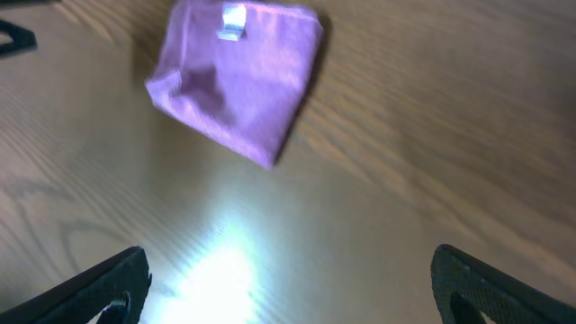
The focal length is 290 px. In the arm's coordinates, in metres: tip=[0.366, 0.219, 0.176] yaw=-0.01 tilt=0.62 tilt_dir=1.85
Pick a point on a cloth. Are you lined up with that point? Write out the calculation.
Cloth: at (227, 85)
Where the gripper would land if lowered vertically: (324, 229)
Error right in the picture ≈ -0.093 m
Error up in the picture ≈ 0.139 m
Picture right, in the arm's axes = (cos(yaw), sin(yaw)) = (cos(-0.01), sin(-0.01)) = (1.000, -0.010)
Picture up, in the arm's axes = (-sin(yaw), cos(yaw)) = (0.010, 1.000)
Move = error right · picture right + error up · picture up = -0.093 · (1.000, -0.010) + 0.139 · (0.010, 1.000) = (-0.092, 0.140) m
New position = tip + move = (0.366, 0.219) + (-0.092, 0.140) = (0.274, 0.359) m
Distance to move = √((-0.092)² + 0.140²) = 0.168 m
Lined up (within 0.02 m)? 0.168 ≥ 0.02, so no
